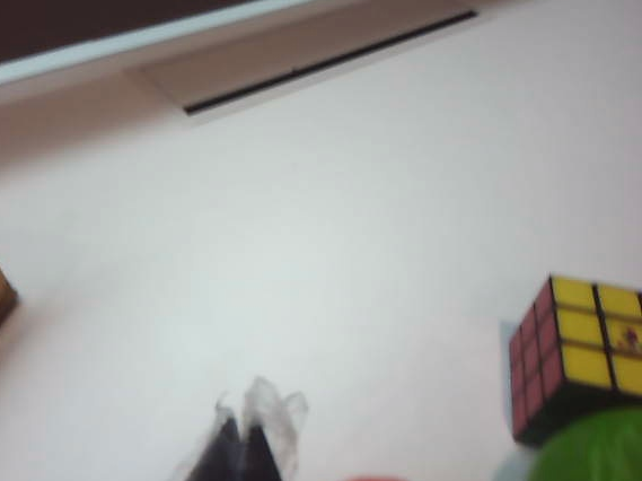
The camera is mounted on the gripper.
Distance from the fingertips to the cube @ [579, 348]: 0.166 meters.
